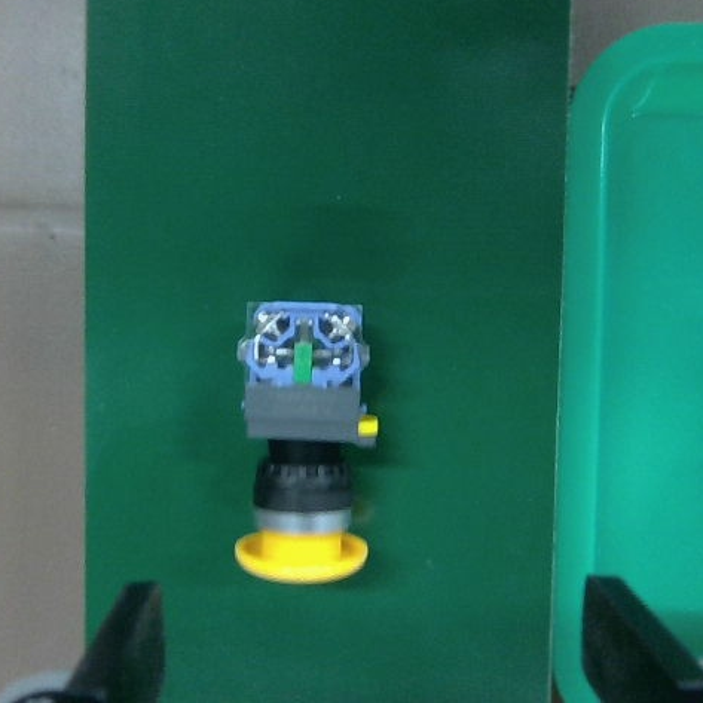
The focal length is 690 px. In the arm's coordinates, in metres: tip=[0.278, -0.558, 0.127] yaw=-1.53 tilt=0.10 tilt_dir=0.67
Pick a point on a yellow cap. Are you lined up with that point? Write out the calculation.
Yellow cap: at (283, 558)
Going straight down, the gripper lands at: (368, 541)
Offset right in the picture: about -0.024 m
Offset up in the picture: about 0.000 m
Picture right, in the arm's axes = (cos(yaw), sin(yaw)) = (cos(-1.53), sin(-1.53)) = (0.041, -0.999)
Picture up, in the arm's axes = (-sin(yaw), cos(yaw)) = (0.999, 0.041)
Move = offset right * picture right + offset up * picture up = -0.024 * (0.041, -0.999) + 0.000 * (0.999, 0.041) = (-0.001, 0.024) m
New position = tip + move = (0.278, -0.558) + (-0.001, 0.024) = (0.277, -0.534) m
Length of the move = sqrt((-0.001)^2 + 0.024^2) = 0.024 m
Lined up (within 0.02 m)? 0.024 >= 0.02, so no
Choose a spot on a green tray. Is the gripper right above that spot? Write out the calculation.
Green tray: at (674, 486)
Going straight down, the gripper lands at: (368, 541)
Offset right in the picture: about 0.122 m
Offset up in the picture: about 0.000 m
Picture right, in the arm's axes = (cos(yaw), sin(yaw)) = (cos(-1.53), sin(-1.53)) = (0.041, -0.999)
Picture up, in the arm's axes = (-sin(yaw), cos(yaw)) = (0.999, 0.041)
Move = offset right * picture right + offset up * picture up = 0.122 * (0.041, -0.999) + 0.000 * (0.999, 0.041) = (0.005, -0.122) m
New position = tip + move = (0.278, -0.558) + (0.005, -0.122) = (0.283, -0.680) m
Length of the move = sqrt(0.005^2 + (-0.122)^2) = 0.122 m
Lined up (within 0.02 m)? 0.122 >= 0.02, so no
